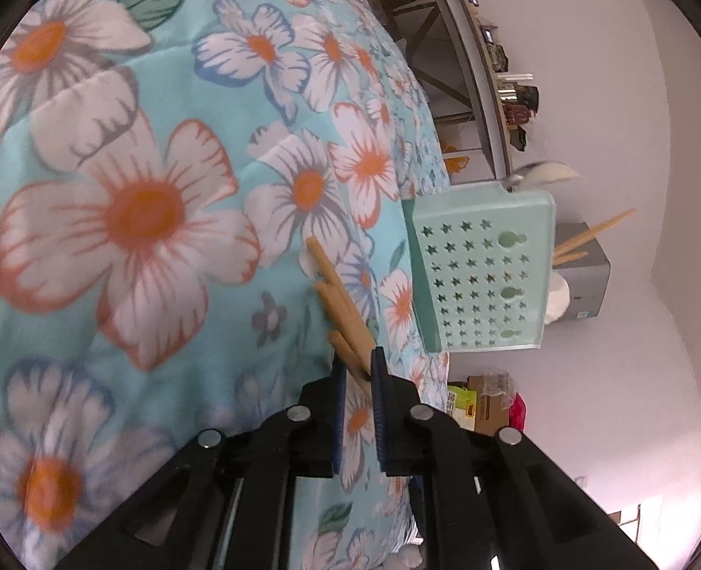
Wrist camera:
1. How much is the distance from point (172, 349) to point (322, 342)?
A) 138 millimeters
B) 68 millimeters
B
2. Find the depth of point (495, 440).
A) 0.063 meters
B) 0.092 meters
A
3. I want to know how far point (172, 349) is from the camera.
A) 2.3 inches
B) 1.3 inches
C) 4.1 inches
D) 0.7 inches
A
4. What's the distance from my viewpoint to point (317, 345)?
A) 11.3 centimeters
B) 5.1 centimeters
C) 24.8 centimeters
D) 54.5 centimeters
A
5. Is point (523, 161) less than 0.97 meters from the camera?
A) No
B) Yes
A
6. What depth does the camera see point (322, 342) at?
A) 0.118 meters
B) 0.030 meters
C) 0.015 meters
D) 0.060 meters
A
